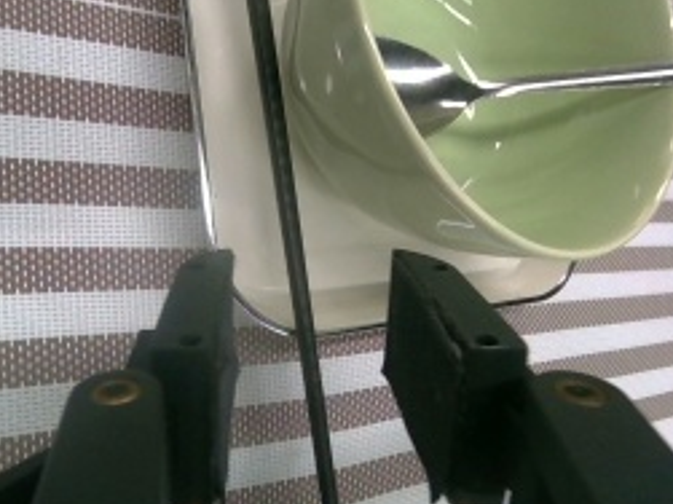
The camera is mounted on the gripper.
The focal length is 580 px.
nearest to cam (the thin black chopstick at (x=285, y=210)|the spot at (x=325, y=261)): The thin black chopstick at (x=285, y=210)
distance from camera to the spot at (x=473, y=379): 7.9 cm
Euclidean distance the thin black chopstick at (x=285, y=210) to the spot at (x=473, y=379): 8.6 cm
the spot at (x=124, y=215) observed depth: 14.9 cm
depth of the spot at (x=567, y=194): 18.6 cm
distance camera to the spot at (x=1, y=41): 13.6 cm
